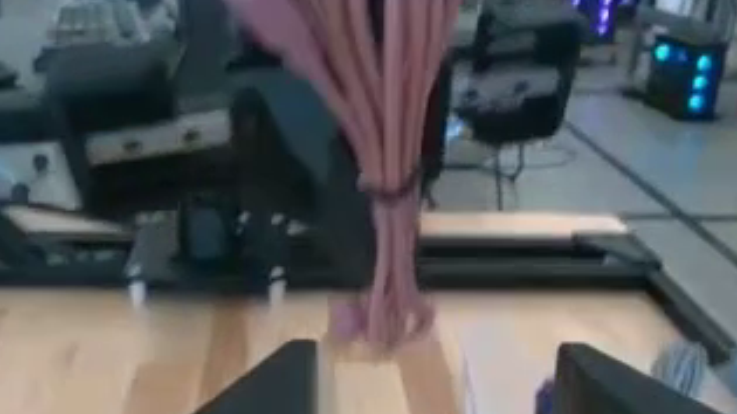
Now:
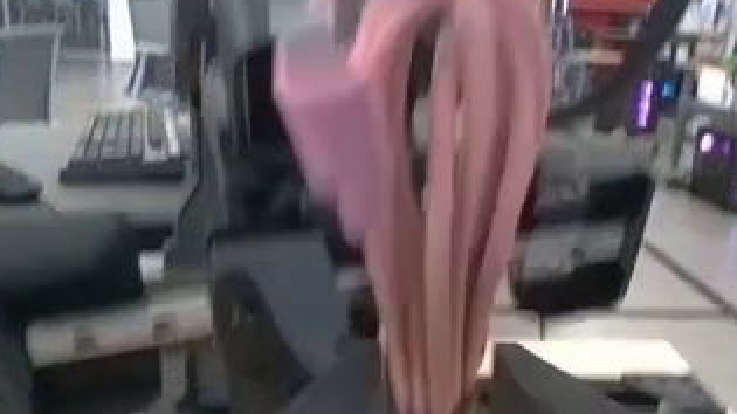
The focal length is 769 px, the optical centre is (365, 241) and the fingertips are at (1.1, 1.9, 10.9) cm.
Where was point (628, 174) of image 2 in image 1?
[560, 22]
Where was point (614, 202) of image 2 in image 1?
[550, 50]
